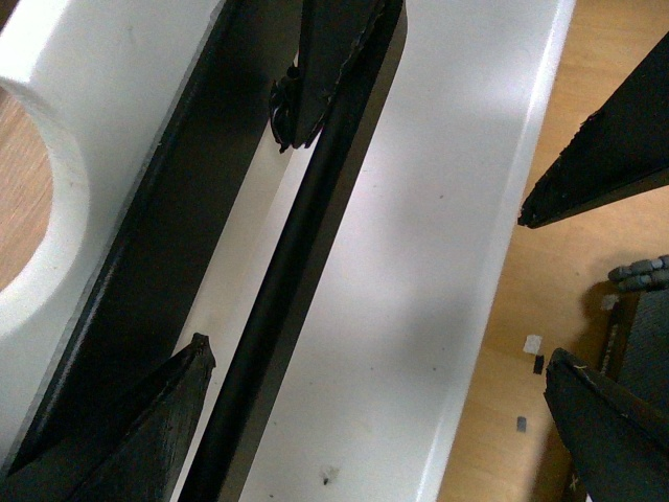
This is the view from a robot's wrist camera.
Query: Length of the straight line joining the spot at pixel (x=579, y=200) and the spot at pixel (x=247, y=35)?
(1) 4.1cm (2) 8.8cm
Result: 2
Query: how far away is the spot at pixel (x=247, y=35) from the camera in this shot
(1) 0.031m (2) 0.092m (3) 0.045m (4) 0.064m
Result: 2
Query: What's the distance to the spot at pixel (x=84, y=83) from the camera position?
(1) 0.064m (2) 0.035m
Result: 1
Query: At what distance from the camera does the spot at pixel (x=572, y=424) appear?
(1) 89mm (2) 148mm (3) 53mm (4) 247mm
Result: 1
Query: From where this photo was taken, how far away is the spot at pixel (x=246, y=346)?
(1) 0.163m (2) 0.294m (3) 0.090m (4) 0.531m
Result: 3
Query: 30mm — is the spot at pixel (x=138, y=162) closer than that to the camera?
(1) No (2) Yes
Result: 1
